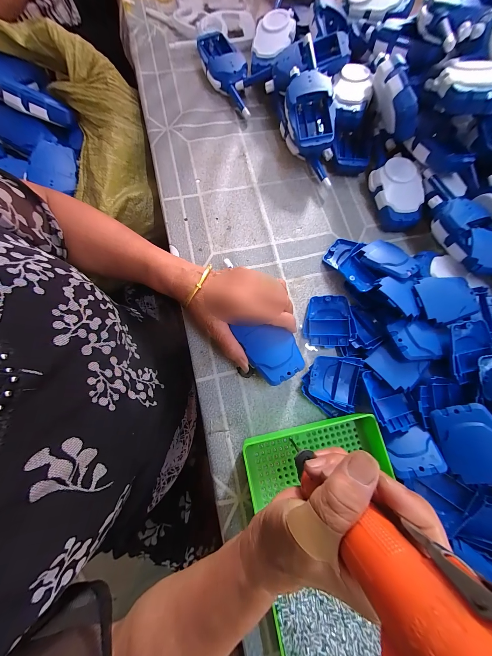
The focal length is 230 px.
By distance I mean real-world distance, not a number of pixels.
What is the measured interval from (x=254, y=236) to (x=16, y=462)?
325 mm

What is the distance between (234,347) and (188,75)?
48.4 centimetres

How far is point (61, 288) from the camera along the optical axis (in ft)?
0.63

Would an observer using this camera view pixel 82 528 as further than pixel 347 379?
No

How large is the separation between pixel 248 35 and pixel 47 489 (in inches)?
25.97

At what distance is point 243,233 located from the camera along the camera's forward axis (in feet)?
1.09

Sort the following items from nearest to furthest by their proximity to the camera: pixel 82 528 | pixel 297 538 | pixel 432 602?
pixel 432 602 < pixel 297 538 < pixel 82 528

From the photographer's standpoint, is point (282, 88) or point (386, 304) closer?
point (386, 304)

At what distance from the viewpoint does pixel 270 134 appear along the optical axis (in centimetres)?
37.4

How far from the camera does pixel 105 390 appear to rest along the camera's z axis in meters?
0.20

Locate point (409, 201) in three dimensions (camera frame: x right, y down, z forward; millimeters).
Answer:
(219, -169, 308)

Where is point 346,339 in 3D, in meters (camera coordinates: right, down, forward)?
(0.123, 0.014, 0.282)

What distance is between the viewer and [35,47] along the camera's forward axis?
1.174 ft

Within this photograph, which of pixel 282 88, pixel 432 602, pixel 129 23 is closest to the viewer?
pixel 432 602

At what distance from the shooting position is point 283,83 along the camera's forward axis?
0.34m

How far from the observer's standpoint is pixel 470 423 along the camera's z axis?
0.22 m

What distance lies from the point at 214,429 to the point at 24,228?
0.28 metres

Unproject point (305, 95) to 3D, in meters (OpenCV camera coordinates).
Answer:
(0.078, -0.305, 0.303)

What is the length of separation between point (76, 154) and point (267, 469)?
0.55 meters

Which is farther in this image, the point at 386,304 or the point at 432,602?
the point at 386,304

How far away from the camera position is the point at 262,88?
0.36 meters

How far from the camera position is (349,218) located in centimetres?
34.1

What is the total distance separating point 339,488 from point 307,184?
386 millimetres
